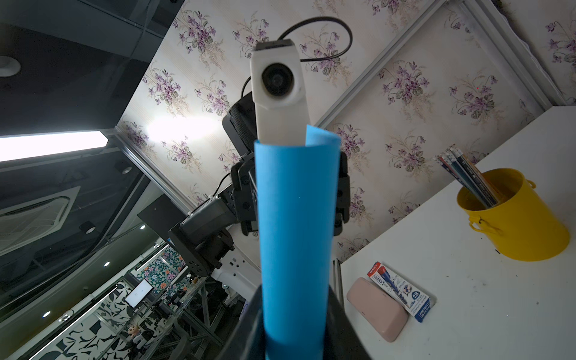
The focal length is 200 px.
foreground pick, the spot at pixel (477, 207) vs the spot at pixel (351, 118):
The spot at pixel (477, 207)
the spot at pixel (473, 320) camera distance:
33 cm
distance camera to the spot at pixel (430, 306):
39 cm
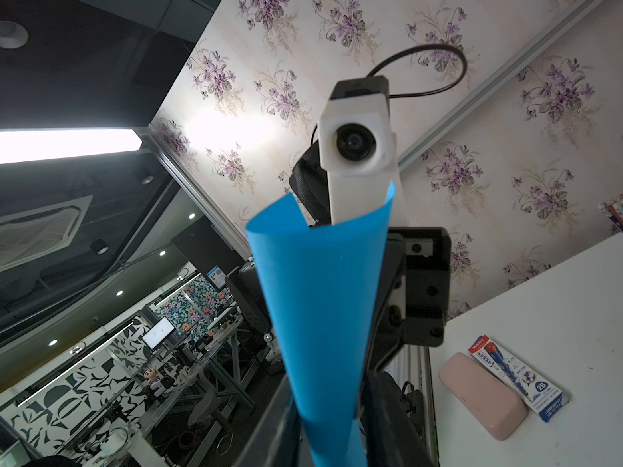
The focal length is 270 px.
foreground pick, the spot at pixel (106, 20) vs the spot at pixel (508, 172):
The spot at pixel (508, 172)
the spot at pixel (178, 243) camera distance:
90 cm
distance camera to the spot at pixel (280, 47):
65 cm
